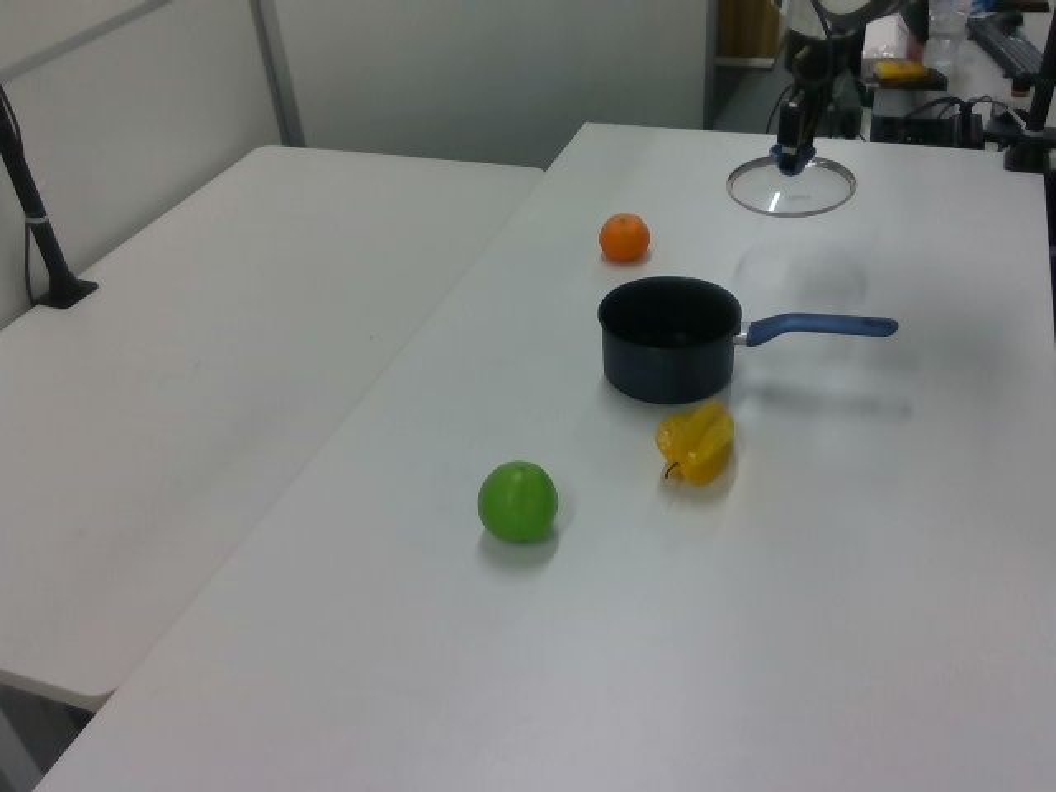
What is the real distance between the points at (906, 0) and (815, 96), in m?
0.201
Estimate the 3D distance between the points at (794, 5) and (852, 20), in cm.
15.1
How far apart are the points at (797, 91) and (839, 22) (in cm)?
17.6
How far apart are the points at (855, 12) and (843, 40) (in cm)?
18.1
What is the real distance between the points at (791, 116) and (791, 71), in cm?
5.6
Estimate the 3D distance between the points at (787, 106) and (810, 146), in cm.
13.2
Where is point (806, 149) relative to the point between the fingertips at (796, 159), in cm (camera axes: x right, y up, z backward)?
1.7, 1.7, -1.5
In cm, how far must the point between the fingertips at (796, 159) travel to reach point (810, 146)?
3.1
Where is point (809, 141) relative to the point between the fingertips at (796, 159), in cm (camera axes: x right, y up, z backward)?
1.9, 2.6, -0.6
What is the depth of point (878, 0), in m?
1.031
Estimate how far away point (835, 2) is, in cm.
105.4
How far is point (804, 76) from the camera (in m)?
1.234
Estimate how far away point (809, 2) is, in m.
1.174
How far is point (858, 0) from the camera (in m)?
1.039
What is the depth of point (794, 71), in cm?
124.0
